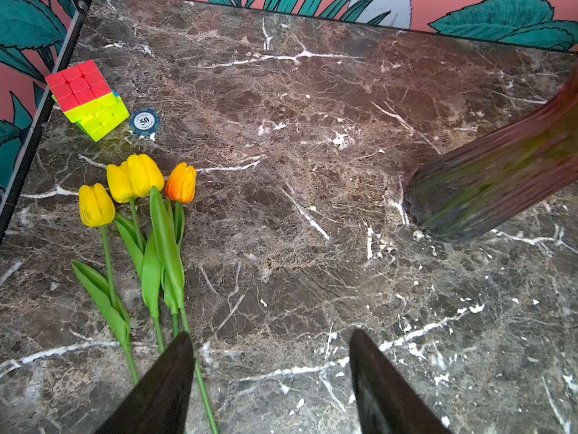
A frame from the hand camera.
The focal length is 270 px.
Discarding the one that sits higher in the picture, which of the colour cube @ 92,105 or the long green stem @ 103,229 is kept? the long green stem
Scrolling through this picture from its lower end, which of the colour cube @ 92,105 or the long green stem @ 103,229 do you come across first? the long green stem
